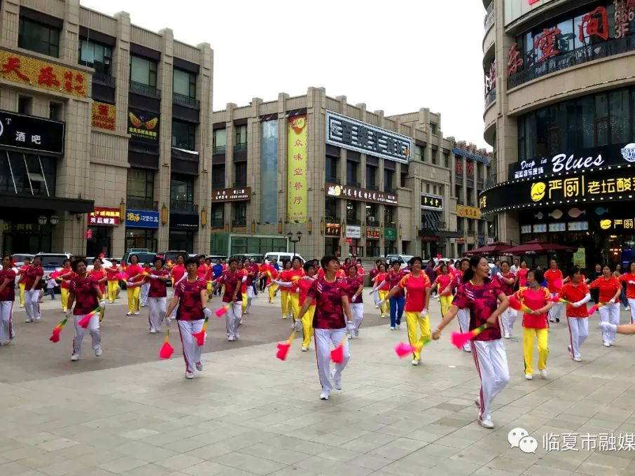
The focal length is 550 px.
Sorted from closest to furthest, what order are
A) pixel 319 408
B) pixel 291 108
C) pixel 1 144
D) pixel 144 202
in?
1. pixel 319 408
2. pixel 1 144
3. pixel 144 202
4. pixel 291 108

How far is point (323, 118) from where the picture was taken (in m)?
49.8

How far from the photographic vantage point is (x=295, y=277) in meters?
14.5

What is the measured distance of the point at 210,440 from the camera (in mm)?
5717

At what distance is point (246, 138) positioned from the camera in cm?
5348

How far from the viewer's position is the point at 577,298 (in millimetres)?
9955

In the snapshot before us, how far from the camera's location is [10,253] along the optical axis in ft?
106

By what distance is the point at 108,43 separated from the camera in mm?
37250

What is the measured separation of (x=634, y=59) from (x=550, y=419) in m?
20.4

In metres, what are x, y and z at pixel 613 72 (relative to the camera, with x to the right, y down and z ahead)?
(12.13, -6.78, 22.04)

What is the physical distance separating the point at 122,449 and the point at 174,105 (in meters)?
38.4

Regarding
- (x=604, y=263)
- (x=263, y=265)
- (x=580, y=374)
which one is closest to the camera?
(x=580, y=374)

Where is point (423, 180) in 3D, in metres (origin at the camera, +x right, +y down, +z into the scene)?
(11.89, -6.41, 61.32)

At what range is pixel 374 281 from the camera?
699 inches

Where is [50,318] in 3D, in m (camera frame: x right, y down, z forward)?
(-8.12, 2.46, 17.05)

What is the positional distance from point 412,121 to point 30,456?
62.1 m

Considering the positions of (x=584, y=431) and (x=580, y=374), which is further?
(x=580, y=374)

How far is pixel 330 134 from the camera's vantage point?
50616mm

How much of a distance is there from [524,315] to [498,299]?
8.29 feet

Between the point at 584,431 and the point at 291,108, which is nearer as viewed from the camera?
the point at 584,431

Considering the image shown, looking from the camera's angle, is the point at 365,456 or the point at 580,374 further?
the point at 580,374

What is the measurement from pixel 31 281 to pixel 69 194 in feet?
62.3

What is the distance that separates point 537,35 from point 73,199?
2609 cm
